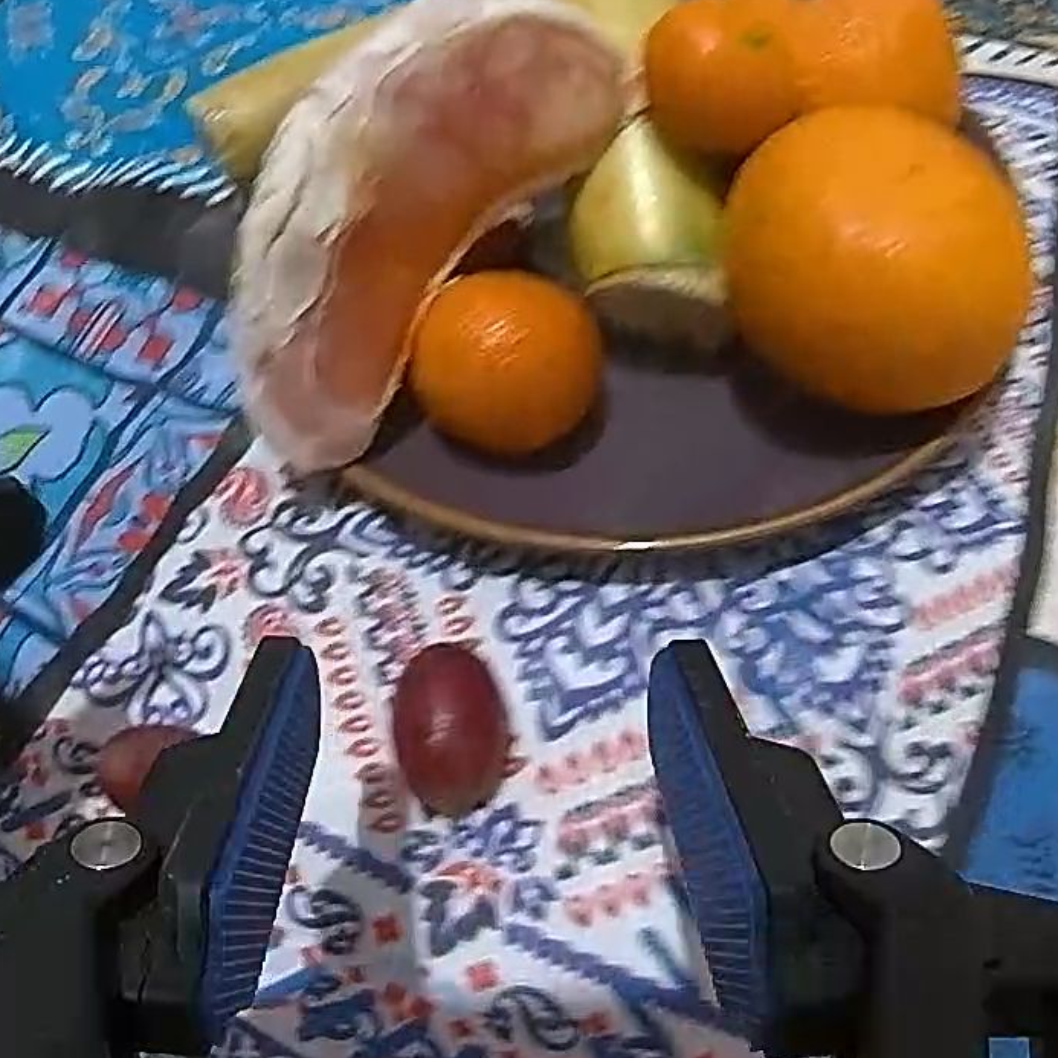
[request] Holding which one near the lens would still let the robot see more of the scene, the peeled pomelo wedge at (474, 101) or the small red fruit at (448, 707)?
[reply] The small red fruit
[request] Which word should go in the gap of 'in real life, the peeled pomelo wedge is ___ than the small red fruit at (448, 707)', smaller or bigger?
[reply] Bigger
